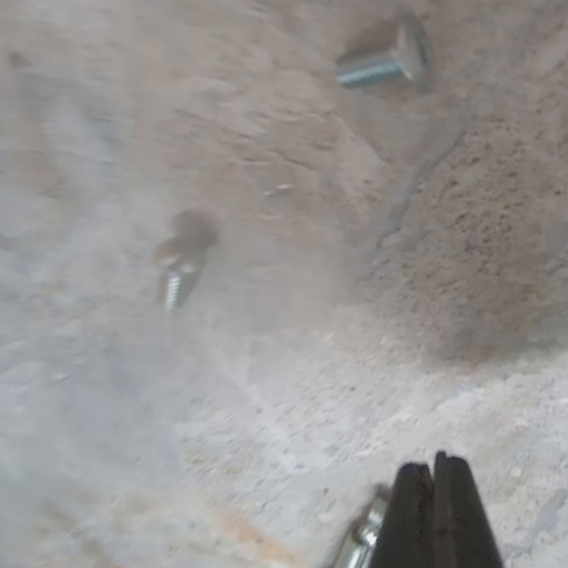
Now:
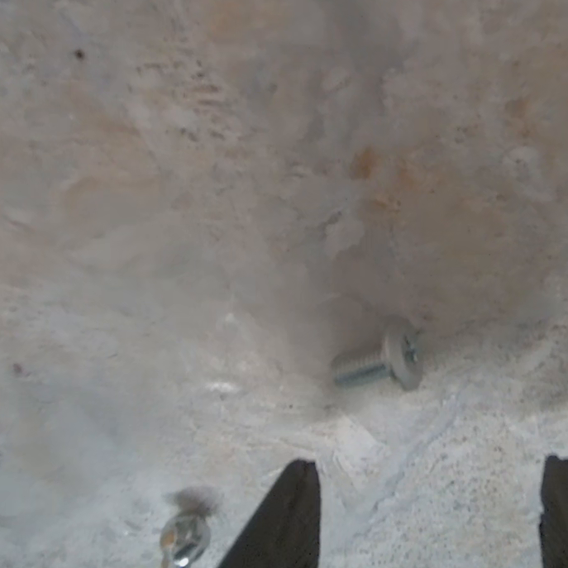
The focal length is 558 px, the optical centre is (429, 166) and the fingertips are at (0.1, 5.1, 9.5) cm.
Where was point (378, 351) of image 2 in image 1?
[389, 46]
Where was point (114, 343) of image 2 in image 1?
[109, 28]
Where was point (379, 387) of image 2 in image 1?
[382, 89]
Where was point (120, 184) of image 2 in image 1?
out of view
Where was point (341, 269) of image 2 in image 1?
out of view
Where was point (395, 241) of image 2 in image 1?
out of view
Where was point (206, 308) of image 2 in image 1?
out of view
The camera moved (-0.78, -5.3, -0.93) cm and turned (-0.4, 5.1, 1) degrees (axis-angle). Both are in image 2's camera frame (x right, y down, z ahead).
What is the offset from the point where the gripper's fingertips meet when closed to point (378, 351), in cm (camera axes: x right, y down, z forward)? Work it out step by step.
Same point in image 1: (389, 46)
Lens distortion: small
Corrected for the turn = (389, 46) rotated by (0.4, -5.1, -1) degrees = (336, 42)
Disparity in y = 42 − 351 = -309 px
Pixels from centre = 42 − 166 = -124 px
Depth = (focal length × move down − pixels from centre × move ahead) / disparity = (558 × (-5.3) − (-124) × (-0.93)) / (-309) = (-2957.4 − 115.32) / (-309) = -3072.72 / (-309) = 9.9 cm
Right of the camera ≈ -0.9 cm
Down from the camera ≈ 3.1 cm
From the fingertips = (right, down, depth) − fingertips = (-0.9, 3.1, 9.9) − (0.1, 5.1, 9.5) = (-1.0, -2.0, 0.4) cm
Would the fingertips close on that exact spot? maybe
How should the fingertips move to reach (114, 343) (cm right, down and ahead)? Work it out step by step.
Same point in image 1: (109, 28)
Lens distortion: small
Corrected for the turn = (109, 28) rotated by (0.4, -5.1, -1) degrees = (36, 22)
Disparity in y = 22 − 343 = -321 px
Pixels from centre = 22 − 166 = -144 px
Depth = (focal length × move down − pixels from centre × move ahead) / disparity = (558 × (-5.3) − (-144) × (-0.93)) / (-321) = (-2957.4 − 133.92) / (-321) = -3091.32 / (-321) = 9.6 cm
Right of the camera ≈ -5.4 cm
Down from the camera ≈ 2.8 cm
From the fingertips = (right, down, depth) − fingertips = (-5.4, 2.8, 9.6) − (0.1, 5.1, 9.5) = (-5.5, -2.3, 0.1) cm
Would the fingertips close on that exact spot? no
